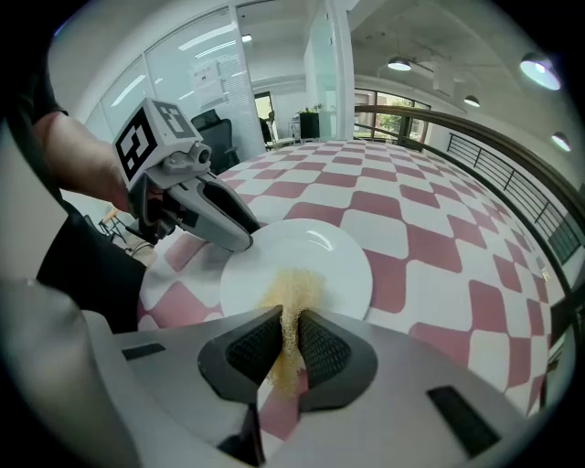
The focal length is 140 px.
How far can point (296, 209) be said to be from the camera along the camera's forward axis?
0.722 feet

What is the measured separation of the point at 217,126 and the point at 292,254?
155.8 cm

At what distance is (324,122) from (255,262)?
7.173 feet

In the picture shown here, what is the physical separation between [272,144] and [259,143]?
63.21 inches

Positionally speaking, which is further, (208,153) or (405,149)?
(405,149)

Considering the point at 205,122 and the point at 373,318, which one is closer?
the point at 373,318

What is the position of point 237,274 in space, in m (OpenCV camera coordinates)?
(-0.062, 0.043, 0.142)

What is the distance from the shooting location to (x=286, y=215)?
213mm

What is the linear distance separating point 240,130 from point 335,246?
1631mm

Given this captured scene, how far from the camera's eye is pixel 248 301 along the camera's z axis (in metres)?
0.122

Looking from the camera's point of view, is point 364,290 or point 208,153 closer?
point 364,290

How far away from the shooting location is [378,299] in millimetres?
110

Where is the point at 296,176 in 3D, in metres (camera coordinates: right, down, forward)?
(0.008, -0.139, 0.309)

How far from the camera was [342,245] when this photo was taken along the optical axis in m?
0.149

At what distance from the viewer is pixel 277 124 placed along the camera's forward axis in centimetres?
287.1

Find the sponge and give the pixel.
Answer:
[294,295]

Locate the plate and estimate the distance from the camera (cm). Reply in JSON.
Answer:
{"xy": [343, 260], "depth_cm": 13.7}

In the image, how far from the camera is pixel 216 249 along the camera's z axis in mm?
183

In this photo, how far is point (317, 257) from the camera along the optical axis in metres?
0.147
